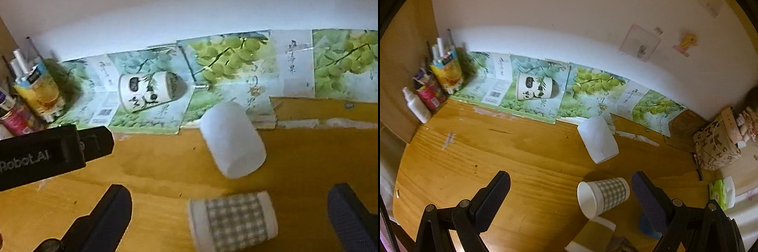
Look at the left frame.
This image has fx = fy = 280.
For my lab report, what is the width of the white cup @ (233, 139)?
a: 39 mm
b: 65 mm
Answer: b
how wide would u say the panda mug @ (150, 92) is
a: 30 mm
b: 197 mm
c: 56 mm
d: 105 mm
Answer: c
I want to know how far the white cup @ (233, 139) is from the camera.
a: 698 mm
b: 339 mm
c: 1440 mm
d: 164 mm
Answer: b
